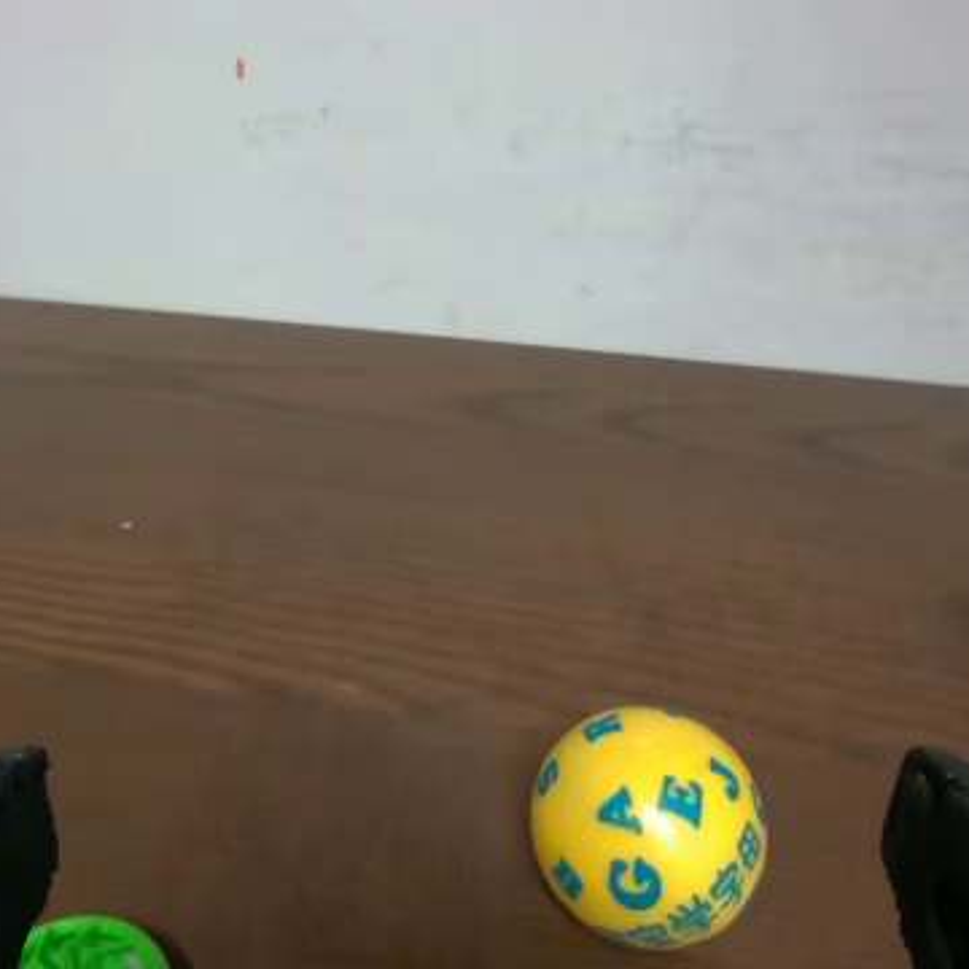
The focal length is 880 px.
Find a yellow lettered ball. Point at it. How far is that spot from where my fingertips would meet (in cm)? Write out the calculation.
Where the fingertips would meet: at (450, 795), depth ≈ 9.5 cm
Yellow lettered ball: at (647, 806), depth ≈ 22.3 cm
Forward = object depth - fingertip depth = 22.3 - 9.5 = 12.8 cm
Right of the fingertips ≈ 4.9 cm
Down from the fingertips ≈ 4.8 cm
Total distance = sqrt(forward^2 + right^2 + down^2) = sqrt(12.8^2 + 4.9^2 + 4.8^2) = 14.5 cm
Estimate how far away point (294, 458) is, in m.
0.465
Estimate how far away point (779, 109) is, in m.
0.507
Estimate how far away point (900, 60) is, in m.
0.487
